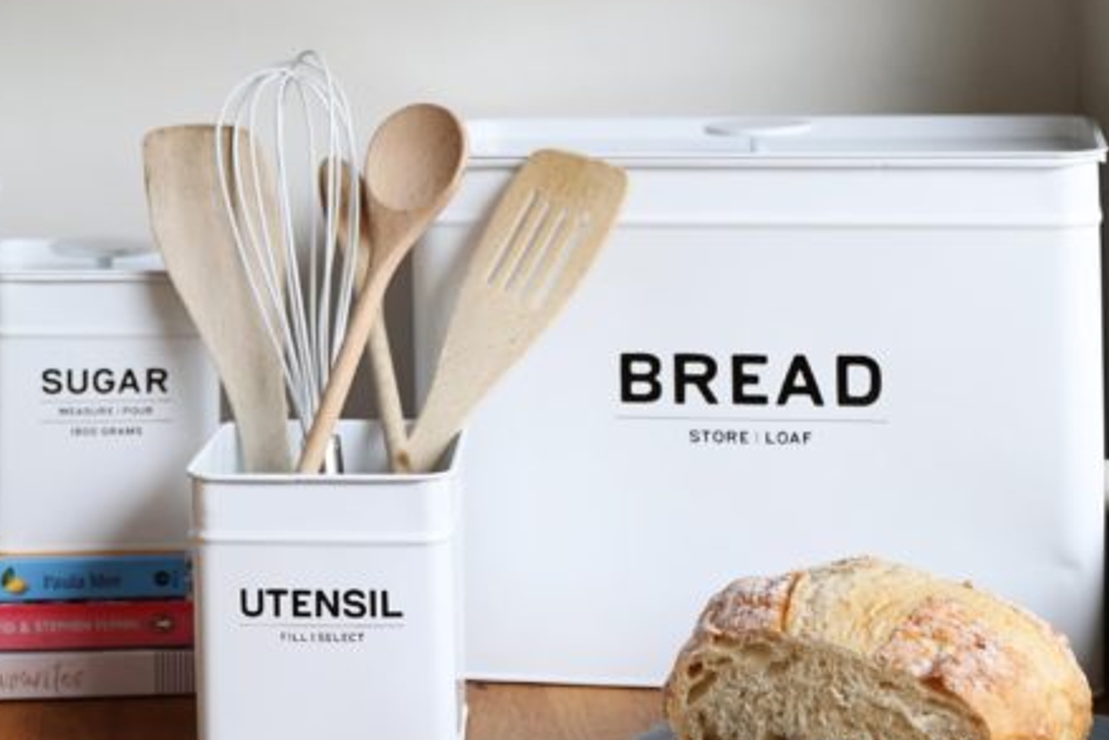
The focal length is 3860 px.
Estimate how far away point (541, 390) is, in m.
1.86
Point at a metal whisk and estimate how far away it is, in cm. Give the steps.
Pixel: (294, 213)
Opposite edges: (284, 61), (311, 423)
Size in pixels = √((311 − 284)² + (423 − 61)²) = 363 px
Physical size ≈ 18.0 cm
Depth = focal length × physical size ÷ size in pixels = 3860 × 18.0 ÷ 363 = 191.4 cm
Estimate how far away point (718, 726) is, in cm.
169.8
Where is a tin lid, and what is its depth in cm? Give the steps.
Pixel: (802, 140)
Opposite edges: (468, 140), (1100, 140)
Size in pixels = 1100 − 468 = 632 px
Physical size ≈ 31.7 cm
Depth = focal length × physical size ÷ size in pixels = 3860 × 31.7 ÷ 632 = 193.6 cm
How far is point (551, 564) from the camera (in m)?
1.87
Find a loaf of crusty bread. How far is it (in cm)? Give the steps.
Pixel: (882, 678)
Opposite edges: (680, 652), (1090, 703)
Size in pixels = √((1090 − 680)² + (703 − 652)²) = 413 px
Physical size ≈ 17.8 cm
Depth = focal length × physical size ÷ size in pixels = 3860 × 17.8 ÷ 413 = 166.4 cm
